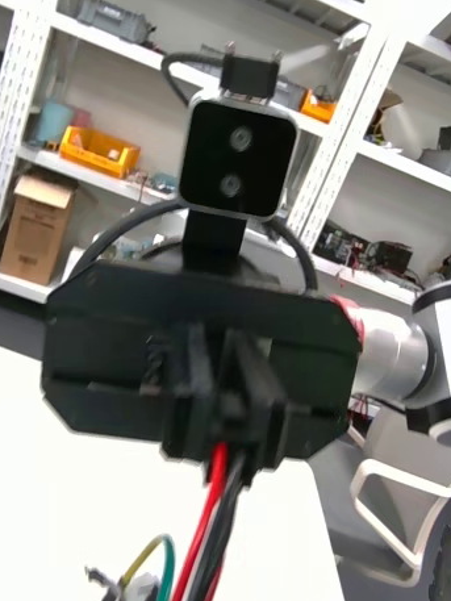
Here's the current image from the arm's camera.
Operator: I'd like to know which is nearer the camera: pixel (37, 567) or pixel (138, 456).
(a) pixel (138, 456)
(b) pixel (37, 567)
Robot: (b)
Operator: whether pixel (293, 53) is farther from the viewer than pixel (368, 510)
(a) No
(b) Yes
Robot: (b)
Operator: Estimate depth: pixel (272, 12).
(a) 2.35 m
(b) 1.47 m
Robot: (a)
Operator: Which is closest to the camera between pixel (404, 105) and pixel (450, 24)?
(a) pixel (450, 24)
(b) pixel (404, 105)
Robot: (a)
